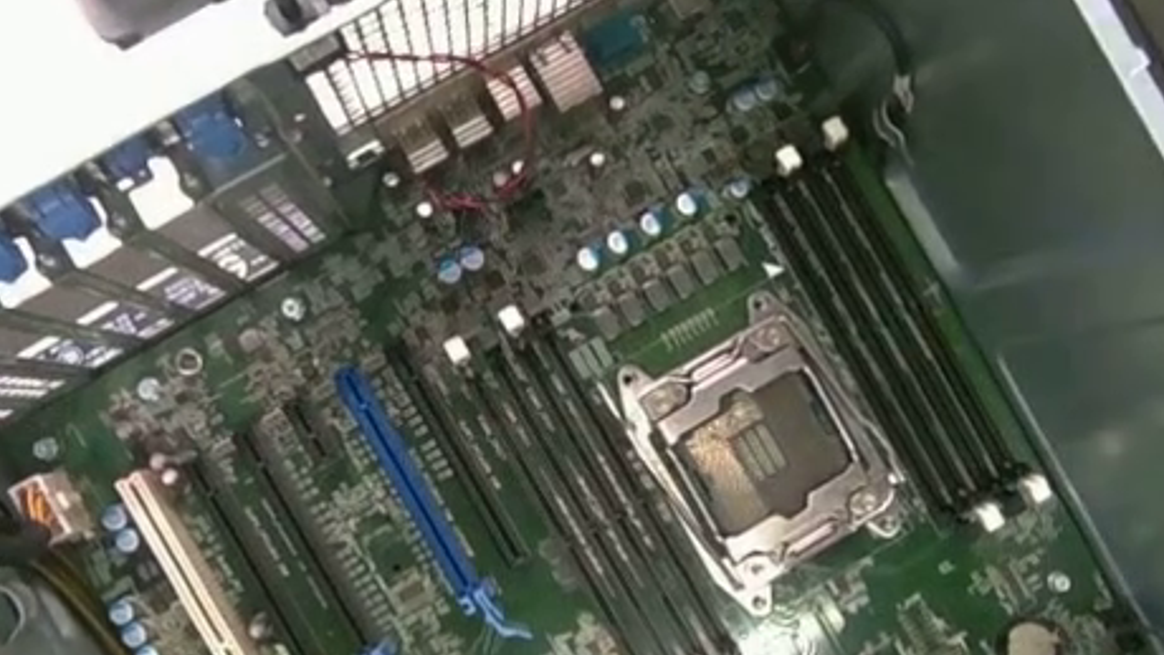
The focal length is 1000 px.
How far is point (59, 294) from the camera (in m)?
0.27
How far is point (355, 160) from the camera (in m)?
0.34
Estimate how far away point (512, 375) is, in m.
0.36
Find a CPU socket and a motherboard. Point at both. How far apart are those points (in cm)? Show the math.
CPU socket: at (767, 459), depth ≈ 36.5 cm
Motherboard: at (621, 438), depth ≈ 36.3 cm
Difference in the image plane ≈ 5.4 cm
Depth difference = 36.5 - 36.3 = 0.2 cm
Straight-line distance = √(difference in the image plane² + depth difference²) = √(5.4² + 0.2²) = 5.4 cm
